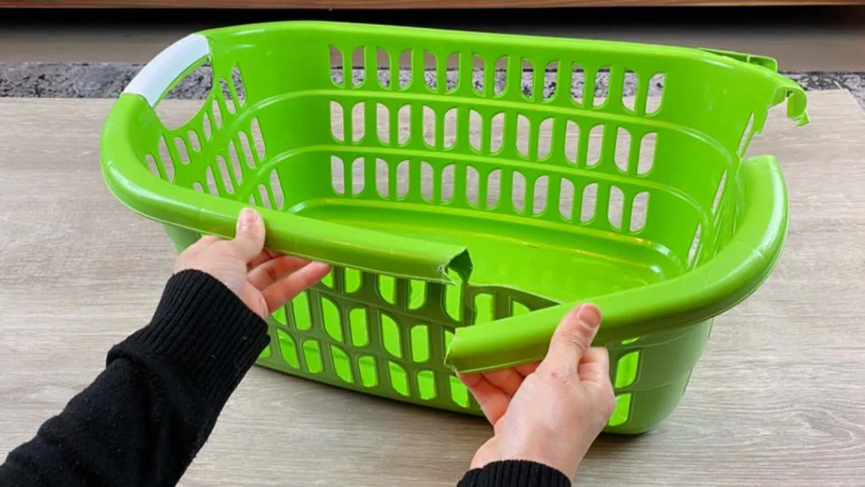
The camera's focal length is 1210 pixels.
Query: Edge to edge, how wide is the ribbed knit cuff at x=201, y=335 (m)? Tell me briefly.
Result: Something like 0.079 meters.
Query: What's nearer the camera in this picture, the ribbed knit cuff at x=201, y=335 or the white plastic piece on basket at x=167, y=67? Answer in a sentence.
Result: The ribbed knit cuff is the nearer one.
